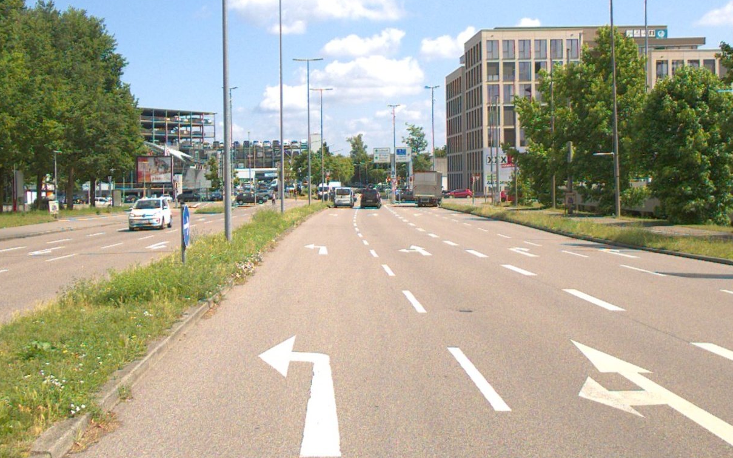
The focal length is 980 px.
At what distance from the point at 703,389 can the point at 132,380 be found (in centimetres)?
472

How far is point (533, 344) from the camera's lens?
413 inches

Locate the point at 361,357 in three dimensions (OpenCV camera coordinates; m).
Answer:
(-0.05, 1.19, 9.58)

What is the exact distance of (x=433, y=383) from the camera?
8.24m

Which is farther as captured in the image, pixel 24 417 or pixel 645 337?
pixel 645 337

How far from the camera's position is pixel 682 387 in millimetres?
8288

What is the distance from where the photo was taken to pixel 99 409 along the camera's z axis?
6.52 m

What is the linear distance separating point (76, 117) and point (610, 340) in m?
66.8

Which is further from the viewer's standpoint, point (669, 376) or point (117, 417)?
point (669, 376)

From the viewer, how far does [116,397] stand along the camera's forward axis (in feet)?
23.1

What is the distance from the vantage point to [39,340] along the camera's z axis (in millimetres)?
9284

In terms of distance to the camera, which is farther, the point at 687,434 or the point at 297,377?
the point at 297,377

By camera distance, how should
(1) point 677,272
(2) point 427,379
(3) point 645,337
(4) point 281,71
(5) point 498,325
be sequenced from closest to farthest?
(2) point 427,379, (3) point 645,337, (5) point 498,325, (1) point 677,272, (4) point 281,71

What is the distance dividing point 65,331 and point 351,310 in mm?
4445

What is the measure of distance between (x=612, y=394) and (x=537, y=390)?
1.98 feet

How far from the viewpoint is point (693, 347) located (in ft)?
34.7

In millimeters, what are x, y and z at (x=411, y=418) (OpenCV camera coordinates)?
(326, 1302, 7113)

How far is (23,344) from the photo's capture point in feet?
29.7

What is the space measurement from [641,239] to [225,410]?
26.8 metres

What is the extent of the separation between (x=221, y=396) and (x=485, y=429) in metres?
2.20

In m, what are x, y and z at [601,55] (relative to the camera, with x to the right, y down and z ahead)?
(13.84, -9.73, 57.57)

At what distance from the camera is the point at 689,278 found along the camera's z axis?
19817 millimetres

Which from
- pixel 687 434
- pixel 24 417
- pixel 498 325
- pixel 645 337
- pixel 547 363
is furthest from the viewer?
pixel 498 325
